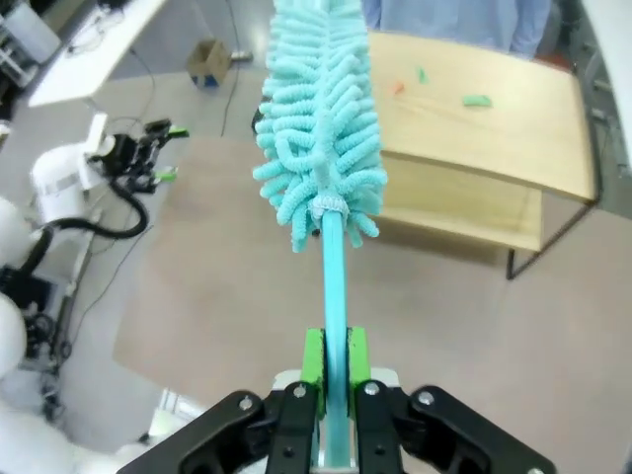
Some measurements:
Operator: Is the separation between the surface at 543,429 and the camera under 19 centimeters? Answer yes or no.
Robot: no
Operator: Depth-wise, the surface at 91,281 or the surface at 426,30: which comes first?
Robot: surface at 426,30
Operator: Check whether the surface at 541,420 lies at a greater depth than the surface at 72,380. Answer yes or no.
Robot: no
